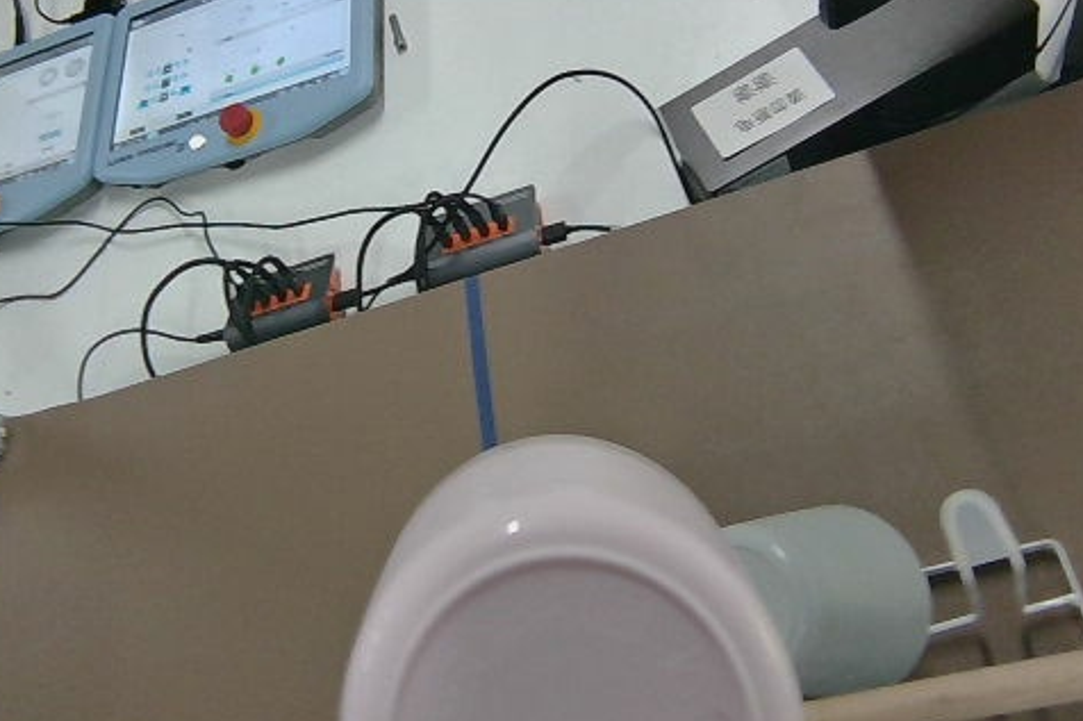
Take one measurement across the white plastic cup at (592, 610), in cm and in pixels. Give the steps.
Actual span ≈ 5.3 cm
Edges: (367, 610), (763, 610)
Span in pixels = 763 - 367 = 396 px
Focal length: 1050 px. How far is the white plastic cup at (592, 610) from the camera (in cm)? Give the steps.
Depth = focal length * actual span / span in pixels = 1050 * 5.3 / 396 = 14.1 cm
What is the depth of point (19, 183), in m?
1.03
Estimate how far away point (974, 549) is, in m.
0.49
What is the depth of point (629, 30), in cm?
84.6
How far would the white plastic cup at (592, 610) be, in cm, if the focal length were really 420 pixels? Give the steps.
Depth = focal length * actual span / span in pixels = 420 * 5.3 / 396 = 5.6 cm
